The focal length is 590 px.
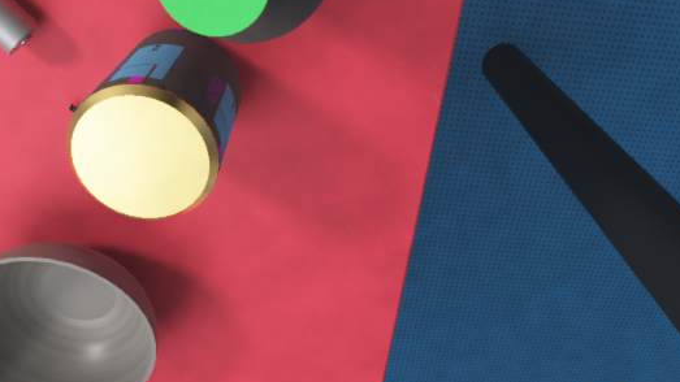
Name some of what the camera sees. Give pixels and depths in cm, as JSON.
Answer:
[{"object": "bowl", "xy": [53, 326], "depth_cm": 46.6}, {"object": "can", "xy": [157, 126], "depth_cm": 27.5}]

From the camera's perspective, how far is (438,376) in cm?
178.0

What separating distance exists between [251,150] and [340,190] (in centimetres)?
6.9

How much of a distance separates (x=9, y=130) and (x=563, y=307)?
1.57 metres

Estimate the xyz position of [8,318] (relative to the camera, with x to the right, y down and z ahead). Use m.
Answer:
(-0.256, 0.099, 0.447)

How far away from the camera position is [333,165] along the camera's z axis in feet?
1.35

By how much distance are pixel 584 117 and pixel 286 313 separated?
2.134 ft

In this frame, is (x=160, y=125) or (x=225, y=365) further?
(x=225, y=365)

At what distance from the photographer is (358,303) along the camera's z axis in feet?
1.55

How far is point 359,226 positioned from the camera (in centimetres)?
43.7

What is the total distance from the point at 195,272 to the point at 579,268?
54.10 inches

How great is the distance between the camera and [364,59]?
1.231 ft

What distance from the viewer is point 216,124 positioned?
0.29m

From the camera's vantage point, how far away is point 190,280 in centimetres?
45.7

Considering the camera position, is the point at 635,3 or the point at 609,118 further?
the point at 609,118

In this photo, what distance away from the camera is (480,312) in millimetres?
1661

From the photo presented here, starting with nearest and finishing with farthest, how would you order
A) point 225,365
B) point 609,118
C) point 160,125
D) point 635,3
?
point 160,125, point 225,365, point 635,3, point 609,118

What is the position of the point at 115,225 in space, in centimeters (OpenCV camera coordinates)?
(-16.6, 2.5, 43.0)
